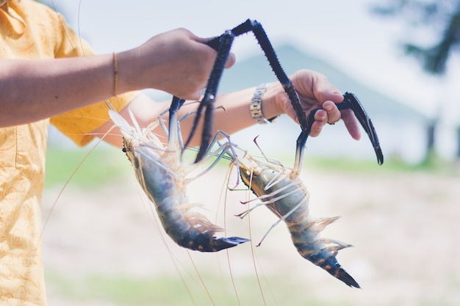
- How long is the gold bracelet @ x=115, y=75 in reality?
- Roughly 5.2 centimeters.
- So how far away from us is the gold bracelet @ x=115, y=75 in this picture?
- Roughly 99.0 centimeters.
- Quick one: depth of the second freshwater prawn @ x=297, y=195?
- Roughly 114.2 centimeters.
